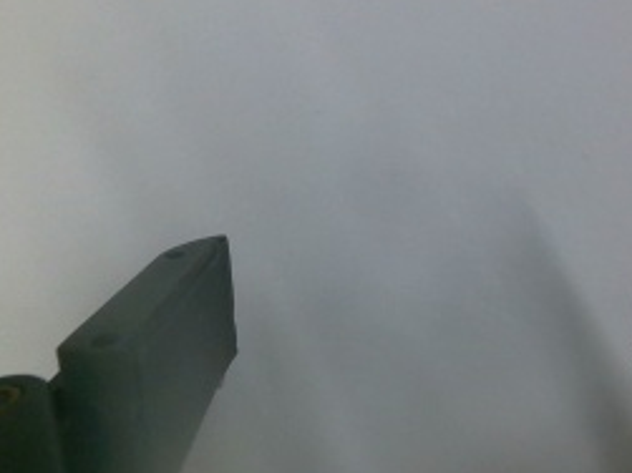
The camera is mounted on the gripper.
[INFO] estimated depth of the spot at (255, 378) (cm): 15.2
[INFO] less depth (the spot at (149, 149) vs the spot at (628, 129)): spot at (628, 129)
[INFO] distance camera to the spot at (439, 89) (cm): 14.0
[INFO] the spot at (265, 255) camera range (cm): 15.1
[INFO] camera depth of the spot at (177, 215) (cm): 15.6
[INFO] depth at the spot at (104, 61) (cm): 15.9
